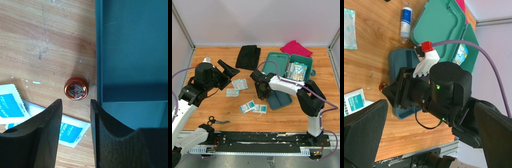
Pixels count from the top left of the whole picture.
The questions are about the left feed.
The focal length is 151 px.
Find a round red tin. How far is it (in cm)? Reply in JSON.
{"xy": [76, 88], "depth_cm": 15.6}
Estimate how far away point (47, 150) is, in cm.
8.7
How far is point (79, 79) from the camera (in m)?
0.155
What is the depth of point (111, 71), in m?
0.147
